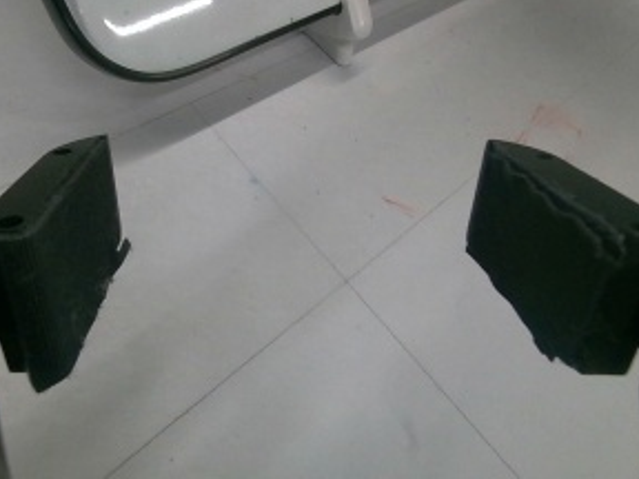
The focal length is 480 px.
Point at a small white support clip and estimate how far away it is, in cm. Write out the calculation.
Position in the image: (340, 29)
Endpoints: (323, 50), (367, 4)
Apparent size = sqrt((367 - 323)**2 + (50 - 4)**2) = 64 px
Actual size ~ 2.9 cm
Depth = focal length * actual size / apparent size = 480 * 2.9 / 64 = 21.8 cm
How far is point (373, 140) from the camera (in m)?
0.20
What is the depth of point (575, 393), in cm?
16.5
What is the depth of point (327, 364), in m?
0.15
